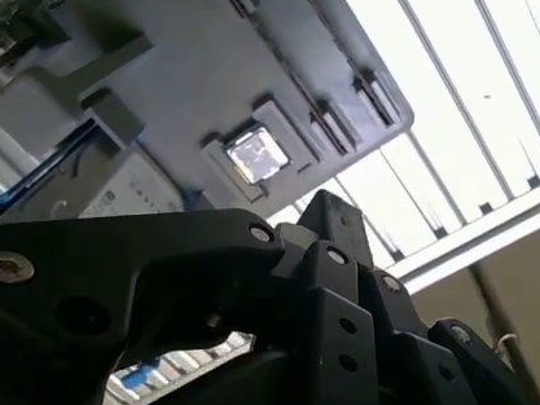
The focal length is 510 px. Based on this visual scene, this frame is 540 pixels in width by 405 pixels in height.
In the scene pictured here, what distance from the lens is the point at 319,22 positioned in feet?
1.068

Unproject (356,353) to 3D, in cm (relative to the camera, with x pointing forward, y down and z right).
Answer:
(8.3, 2.5, 1.4)

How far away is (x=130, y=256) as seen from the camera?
87 millimetres

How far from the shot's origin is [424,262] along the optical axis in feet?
1.347

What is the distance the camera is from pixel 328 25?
1.072 ft

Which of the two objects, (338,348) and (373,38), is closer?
(338,348)

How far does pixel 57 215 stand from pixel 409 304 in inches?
8.45

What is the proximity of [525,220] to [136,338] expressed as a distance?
369 mm

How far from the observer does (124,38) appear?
344 millimetres

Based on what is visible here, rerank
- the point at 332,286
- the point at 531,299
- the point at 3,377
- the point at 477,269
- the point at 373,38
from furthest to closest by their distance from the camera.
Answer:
the point at 531,299 > the point at 477,269 > the point at 373,38 > the point at 332,286 > the point at 3,377

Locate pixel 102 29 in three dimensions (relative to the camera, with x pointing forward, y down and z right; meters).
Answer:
(0.343, -0.110, -0.106)

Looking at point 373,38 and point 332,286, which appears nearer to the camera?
point 332,286

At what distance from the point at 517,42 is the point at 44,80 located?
0.281 metres

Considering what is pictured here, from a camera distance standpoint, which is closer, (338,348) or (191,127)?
(338,348)

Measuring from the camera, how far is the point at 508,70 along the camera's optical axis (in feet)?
1.103

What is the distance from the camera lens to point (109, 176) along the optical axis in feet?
1.072

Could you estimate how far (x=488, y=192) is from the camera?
378 millimetres

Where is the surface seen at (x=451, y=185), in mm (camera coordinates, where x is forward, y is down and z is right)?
(379, -13, 138)

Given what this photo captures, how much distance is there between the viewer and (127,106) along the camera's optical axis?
365 millimetres

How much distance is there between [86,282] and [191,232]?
27 mm

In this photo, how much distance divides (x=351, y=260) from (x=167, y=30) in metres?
0.264

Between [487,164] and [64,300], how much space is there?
0.354 m

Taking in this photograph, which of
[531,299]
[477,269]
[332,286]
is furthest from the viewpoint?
[531,299]
